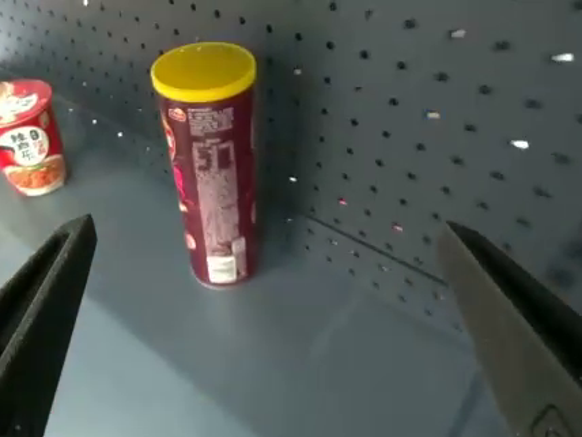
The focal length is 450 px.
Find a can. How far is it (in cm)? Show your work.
Location: (210, 162)
Endpoints: (172, 164), (256, 164)
Span in the image = 256 - 172 = 84 px
Physical span ≈ 6.5 cm
Depth = focal length × physical span / span in the image = 450 × 6.5 / 84 = 34.8 cm
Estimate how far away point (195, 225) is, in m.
0.391
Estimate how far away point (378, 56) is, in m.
0.311
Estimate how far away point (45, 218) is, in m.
0.545
